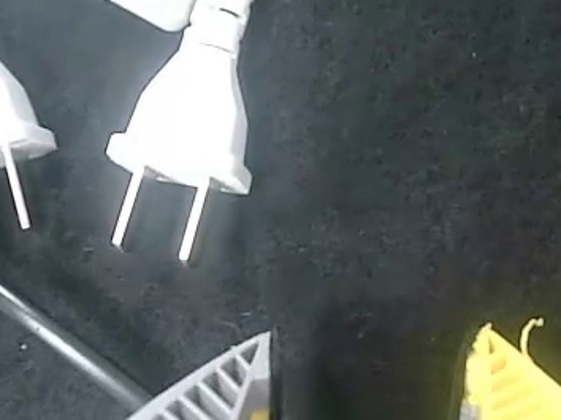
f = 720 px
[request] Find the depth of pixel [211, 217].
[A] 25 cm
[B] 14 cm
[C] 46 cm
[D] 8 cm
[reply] B
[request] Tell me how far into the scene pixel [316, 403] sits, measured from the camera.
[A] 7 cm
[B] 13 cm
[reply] B
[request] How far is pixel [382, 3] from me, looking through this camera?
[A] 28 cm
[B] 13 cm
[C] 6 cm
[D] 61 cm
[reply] B
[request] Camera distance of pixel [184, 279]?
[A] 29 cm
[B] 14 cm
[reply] B
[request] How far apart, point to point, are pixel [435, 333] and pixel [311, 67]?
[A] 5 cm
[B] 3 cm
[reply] A
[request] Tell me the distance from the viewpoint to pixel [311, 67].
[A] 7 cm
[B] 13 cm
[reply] B
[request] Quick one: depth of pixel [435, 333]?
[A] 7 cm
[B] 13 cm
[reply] B
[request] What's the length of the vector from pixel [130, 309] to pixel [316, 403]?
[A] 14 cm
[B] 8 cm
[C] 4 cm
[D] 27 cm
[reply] C
